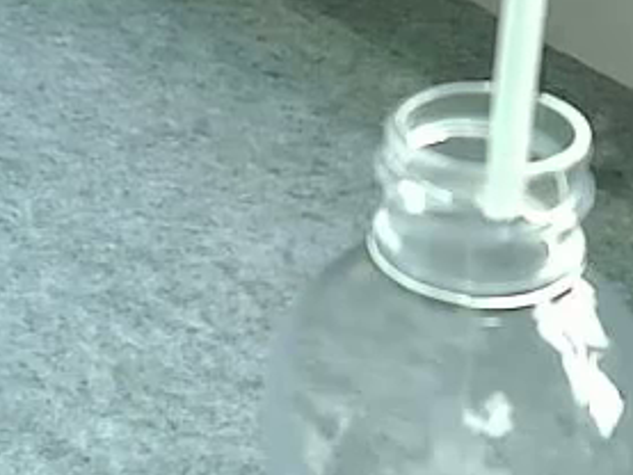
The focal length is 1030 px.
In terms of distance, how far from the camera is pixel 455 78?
0.47 meters

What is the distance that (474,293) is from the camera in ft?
0.32

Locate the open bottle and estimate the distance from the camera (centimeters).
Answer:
(458, 467), 9.9 centimeters

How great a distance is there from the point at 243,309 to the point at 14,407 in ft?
0.25

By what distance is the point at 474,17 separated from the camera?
53.6 centimetres

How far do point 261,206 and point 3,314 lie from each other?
101mm

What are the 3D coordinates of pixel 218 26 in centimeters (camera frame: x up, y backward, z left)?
(9.2, -47.3, 4.2)

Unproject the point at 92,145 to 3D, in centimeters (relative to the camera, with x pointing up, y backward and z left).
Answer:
(3.2, -37.7, 7.8)

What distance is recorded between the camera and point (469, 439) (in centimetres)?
9.9

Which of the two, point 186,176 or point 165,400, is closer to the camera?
point 165,400

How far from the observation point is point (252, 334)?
0.31 m

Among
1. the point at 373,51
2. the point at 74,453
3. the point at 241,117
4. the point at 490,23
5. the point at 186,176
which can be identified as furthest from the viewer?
the point at 490,23

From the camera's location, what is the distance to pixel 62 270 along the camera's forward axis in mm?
319

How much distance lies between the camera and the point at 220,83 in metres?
0.43

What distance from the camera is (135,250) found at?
333 millimetres

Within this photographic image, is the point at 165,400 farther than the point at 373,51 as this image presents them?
No

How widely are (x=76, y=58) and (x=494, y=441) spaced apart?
35.8 centimetres

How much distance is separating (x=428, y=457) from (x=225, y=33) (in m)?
0.39
